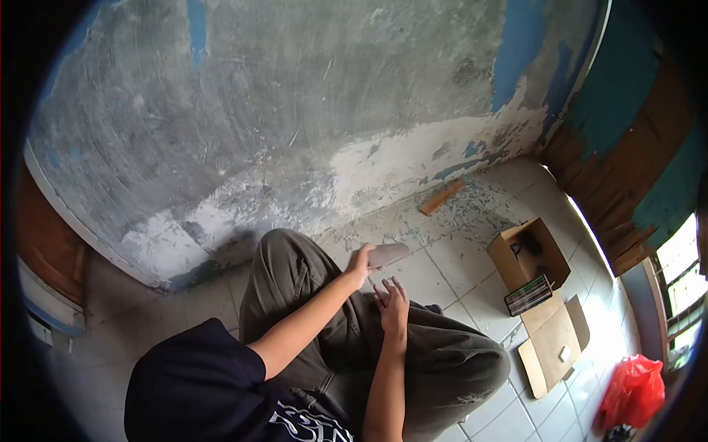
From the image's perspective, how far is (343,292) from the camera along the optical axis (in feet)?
1.471

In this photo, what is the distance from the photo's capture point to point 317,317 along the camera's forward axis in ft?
1.307

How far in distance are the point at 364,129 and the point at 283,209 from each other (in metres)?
0.282

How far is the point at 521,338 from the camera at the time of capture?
0.539 m

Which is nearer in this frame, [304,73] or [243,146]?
[304,73]

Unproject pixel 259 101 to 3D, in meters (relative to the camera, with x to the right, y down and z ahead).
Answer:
(-0.176, -0.203, 0.308)

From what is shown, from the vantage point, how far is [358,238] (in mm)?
725

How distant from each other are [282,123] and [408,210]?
54.1cm

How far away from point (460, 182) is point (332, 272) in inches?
27.15

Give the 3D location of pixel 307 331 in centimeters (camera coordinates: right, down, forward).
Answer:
(-10.6, 19.6, 37.2)

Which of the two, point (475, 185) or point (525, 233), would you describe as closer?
point (525, 233)

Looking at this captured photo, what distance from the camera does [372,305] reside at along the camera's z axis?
1.647 feet

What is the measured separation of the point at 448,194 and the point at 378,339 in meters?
0.614

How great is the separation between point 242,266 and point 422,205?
65.4 cm

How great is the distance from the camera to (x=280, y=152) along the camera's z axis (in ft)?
1.377

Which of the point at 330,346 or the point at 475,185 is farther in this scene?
the point at 475,185

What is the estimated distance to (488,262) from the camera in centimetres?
69.3

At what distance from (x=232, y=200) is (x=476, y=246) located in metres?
0.746

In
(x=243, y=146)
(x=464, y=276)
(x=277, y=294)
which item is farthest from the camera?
(x=464, y=276)

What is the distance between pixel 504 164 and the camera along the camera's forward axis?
1.021 meters

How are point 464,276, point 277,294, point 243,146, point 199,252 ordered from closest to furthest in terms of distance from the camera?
point 243,146, point 277,294, point 199,252, point 464,276

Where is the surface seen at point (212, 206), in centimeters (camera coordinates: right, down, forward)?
(-33.9, -4.0, 41.9)

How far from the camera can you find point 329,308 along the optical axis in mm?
420
